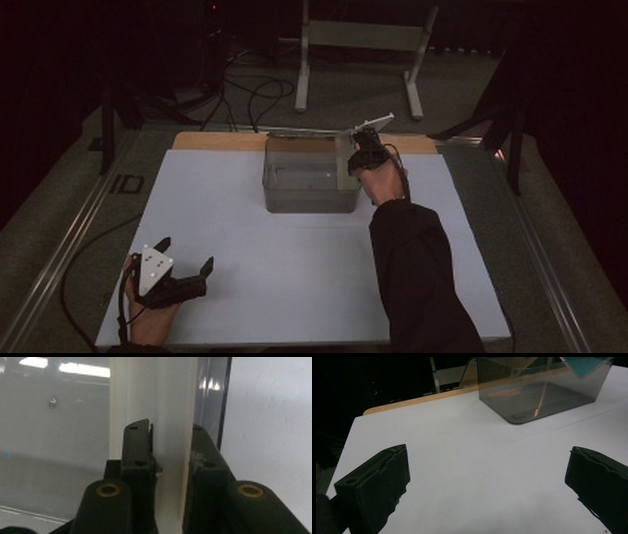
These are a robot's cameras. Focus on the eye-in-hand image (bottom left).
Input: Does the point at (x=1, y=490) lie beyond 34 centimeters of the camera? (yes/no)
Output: no
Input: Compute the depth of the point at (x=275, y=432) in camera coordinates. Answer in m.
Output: I'd say 0.201 meters.
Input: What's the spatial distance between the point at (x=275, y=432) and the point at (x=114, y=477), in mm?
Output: Looks like 151 millimeters.
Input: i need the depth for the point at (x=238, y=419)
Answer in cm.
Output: 20.4 centimeters.
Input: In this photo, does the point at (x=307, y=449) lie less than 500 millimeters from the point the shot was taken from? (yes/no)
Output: yes
